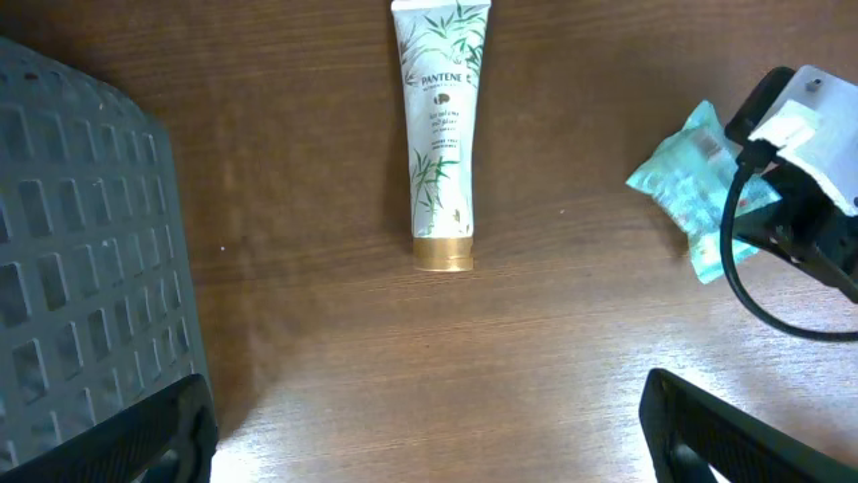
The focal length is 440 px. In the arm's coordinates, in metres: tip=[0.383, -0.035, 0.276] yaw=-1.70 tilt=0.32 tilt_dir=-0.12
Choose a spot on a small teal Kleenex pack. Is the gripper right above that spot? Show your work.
Small teal Kleenex pack: at (684, 176)
Spot straight below the gripper: (430, 244)
Gap right in the picture ~ 0.202 m
Gap up in the picture ~ 0.054 m
Picture right, in the arm's axes = (cos(yaw), sin(yaw)) = (cos(-1.70), sin(-1.70)) = (-0.129, -0.992)
Picture up, in the arm's axes = (-sin(yaw), cos(yaw)) = (0.992, -0.129)
Move = gap right * picture right + gap up * picture up = 0.202 * (-0.129, -0.992) + 0.054 * (0.992, -0.129) = (0.028, -0.207) m
Goal = tip + move = (0.383, -0.035) + (0.028, -0.207) = (0.411, -0.242) m
Distance to move = sqrt(0.028**2 + (-0.207)**2) = 0.209 m
Lined up (within 0.02 m)? 0.209 >= 0.02, so no
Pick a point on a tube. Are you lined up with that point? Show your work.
Tube: at (439, 24)
Spot straight below the gripper: (430, 244)
Gap right in the picture ~ 0.005 m
Gap up in the picture ~ 0.167 m
Picture right, in the arm's axes = (cos(yaw), sin(yaw)) = (cos(-1.70), sin(-1.70)) = (-0.129, -0.992)
Picture up, in the arm's axes = (-sin(yaw), cos(yaw)) = (0.992, -0.129)
Move = gap right * picture right + gap up * picture up = 0.005 * (-0.129, -0.992) + 0.167 * (0.992, -0.129) = (0.165, -0.027) m
Goal = tip + move = (0.383, -0.035) + (0.165, -0.027) = (0.548, -0.062) m
Distance to move = sqrt(0.165**2 + (-0.027)**2) = 0.167 m
Lined up (within 0.02 m)? 0.167 >= 0.02, so no
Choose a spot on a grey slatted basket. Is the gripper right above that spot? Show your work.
Grey slatted basket: at (99, 326)
Spot straight below the gripper: (430, 244)
Gap right in the picture ~ -0.186 m
Gap up in the picture ~ -0.036 m
Picture right, in the arm's axes = (cos(yaw), sin(yaw)) = (cos(-1.70), sin(-1.70)) = (-0.129, -0.992)
Picture up, in the arm's axes = (-sin(yaw), cos(yaw)) = (0.992, -0.129)
Move = gap right * picture right + gap up * picture up = -0.186 * (-0.129, -0.992) + (-0.036) * (0.992, -0.129) = (-0.012, 0.189) m
Goal = tip + move = (0.383, -0.035) + (-0.012, 0.189) = (0.371, 0.154) m
Distance to move = sqrt((-0.012)**2 + 0.189**2) = 0.189 m
Lined up (within 0.02 m)? 0.189 >= 0.02, so no
